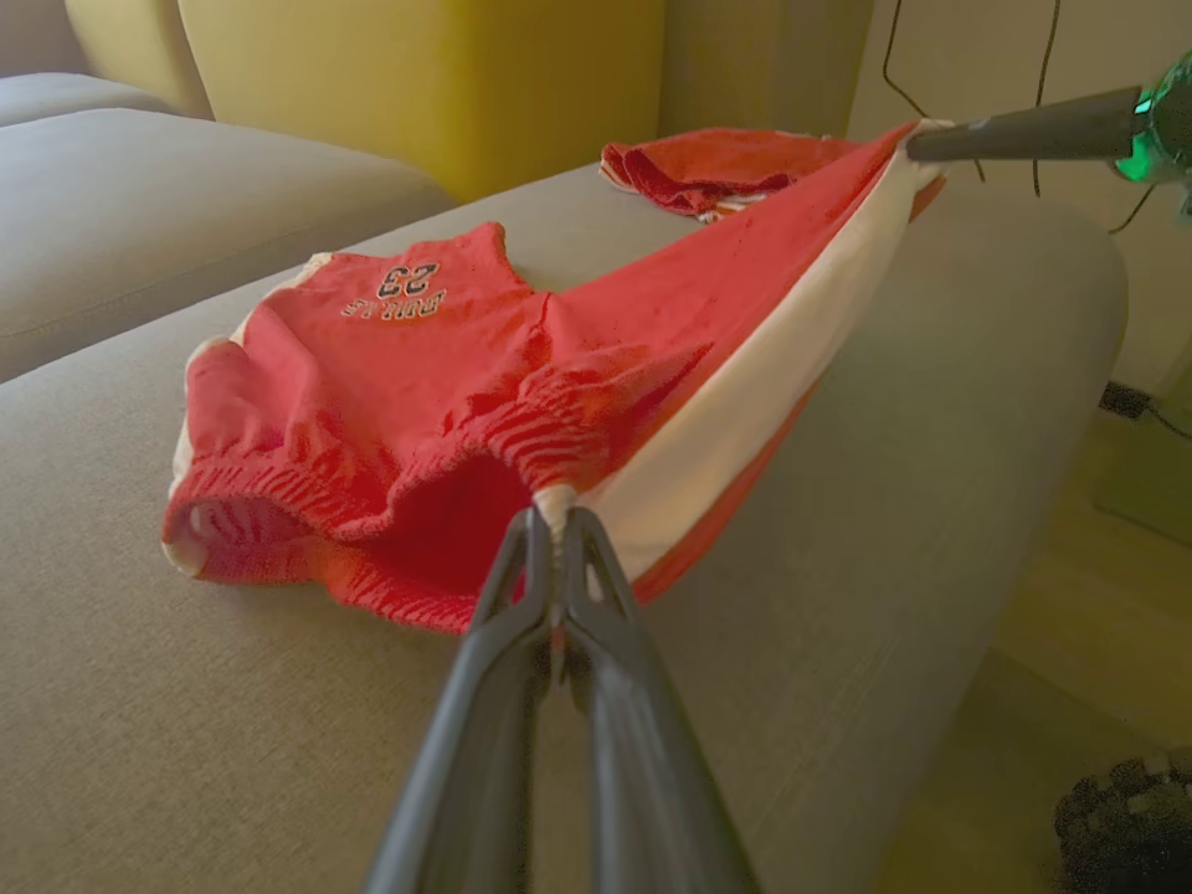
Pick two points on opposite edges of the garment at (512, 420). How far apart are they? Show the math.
Actual size ~ 20.9 cm
Edges: (171, 495), (833, 350)
Size in pixels = sqrt((833 - 171)**2 + (495 - 350)**2) = 678 px
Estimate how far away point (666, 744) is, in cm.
6.3
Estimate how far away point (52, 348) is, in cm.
52.7
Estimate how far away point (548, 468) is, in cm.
11.3
